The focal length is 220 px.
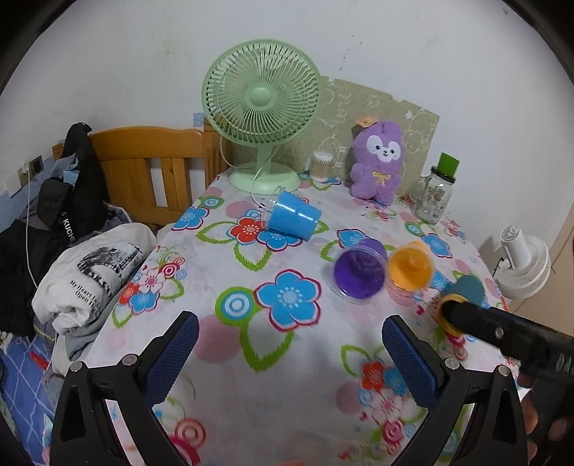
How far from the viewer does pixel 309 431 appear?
0.504 feet

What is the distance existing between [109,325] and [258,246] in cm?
24.8

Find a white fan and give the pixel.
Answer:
[524, 265]

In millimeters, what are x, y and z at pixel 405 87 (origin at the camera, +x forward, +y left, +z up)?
(400, -307, 428)

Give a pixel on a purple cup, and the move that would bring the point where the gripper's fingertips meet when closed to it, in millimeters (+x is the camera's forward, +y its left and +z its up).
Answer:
(360, 272), offset (153, -96, 5)

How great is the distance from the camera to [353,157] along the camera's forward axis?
1.830ft

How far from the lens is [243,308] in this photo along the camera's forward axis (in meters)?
0.253

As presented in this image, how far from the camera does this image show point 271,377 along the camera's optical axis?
0.637ft

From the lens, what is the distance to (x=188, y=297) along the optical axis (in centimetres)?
25.1

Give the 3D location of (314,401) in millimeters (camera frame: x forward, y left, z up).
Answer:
(178, -25, -148)

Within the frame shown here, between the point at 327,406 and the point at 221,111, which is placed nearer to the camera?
the point at 327,406

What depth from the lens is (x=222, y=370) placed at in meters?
0.191

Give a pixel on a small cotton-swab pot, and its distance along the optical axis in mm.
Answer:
[320,166], 539 mm

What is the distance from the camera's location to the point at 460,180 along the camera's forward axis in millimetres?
532

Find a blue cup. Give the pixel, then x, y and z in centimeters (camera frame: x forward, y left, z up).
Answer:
(294, 218), at (33.4, -0.9, 4.8)

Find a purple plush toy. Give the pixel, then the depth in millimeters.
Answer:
[378,161], 465 millimeters

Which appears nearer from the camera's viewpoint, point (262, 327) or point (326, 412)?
point (326, 412)

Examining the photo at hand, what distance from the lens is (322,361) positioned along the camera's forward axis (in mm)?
213

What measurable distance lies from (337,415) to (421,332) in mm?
165

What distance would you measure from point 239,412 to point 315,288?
18.4 centimetres

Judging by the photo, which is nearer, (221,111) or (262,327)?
(262,327)

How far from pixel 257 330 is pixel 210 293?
0.077 m

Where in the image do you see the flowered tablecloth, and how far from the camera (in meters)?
[250, 358], 0.207 meters
